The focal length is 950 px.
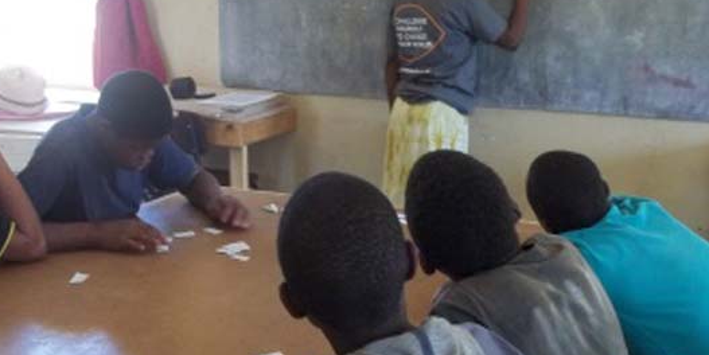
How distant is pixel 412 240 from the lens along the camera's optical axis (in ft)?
5.04

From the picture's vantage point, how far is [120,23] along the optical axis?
4.78 m

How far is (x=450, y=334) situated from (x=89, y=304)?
1.06m

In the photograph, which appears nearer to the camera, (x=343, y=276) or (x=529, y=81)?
(x=343, y=276)

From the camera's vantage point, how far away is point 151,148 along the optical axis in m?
2.33

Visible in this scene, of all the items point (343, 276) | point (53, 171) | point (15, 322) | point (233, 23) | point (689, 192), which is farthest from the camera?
point (233, 23)

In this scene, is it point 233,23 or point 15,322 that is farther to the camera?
point 233,23

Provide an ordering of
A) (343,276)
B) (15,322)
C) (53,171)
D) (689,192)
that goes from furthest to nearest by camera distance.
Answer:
(689,192) > (53,171) > (15,322) > (343,276)

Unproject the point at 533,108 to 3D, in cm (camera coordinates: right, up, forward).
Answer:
(76, 30, 405)

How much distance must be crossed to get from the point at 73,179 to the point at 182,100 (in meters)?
2.02

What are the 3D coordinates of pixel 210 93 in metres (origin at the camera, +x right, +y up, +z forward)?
(-0.70, 0.41, 4.55)

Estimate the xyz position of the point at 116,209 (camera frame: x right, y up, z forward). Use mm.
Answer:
(-621, -83, 2446)

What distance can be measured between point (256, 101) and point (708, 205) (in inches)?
78.3

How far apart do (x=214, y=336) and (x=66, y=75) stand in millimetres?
3905

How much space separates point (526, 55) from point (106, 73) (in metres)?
2.19

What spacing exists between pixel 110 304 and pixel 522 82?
254 centimetres

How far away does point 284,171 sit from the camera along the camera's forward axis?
472cm

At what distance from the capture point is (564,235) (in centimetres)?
179

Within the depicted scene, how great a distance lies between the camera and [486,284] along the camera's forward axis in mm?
1428

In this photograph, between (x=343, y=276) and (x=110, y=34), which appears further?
(x=110, y=34)

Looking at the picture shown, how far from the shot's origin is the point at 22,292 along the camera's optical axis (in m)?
1.95

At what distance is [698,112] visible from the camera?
3.77 metres

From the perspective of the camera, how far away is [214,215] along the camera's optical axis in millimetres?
2487
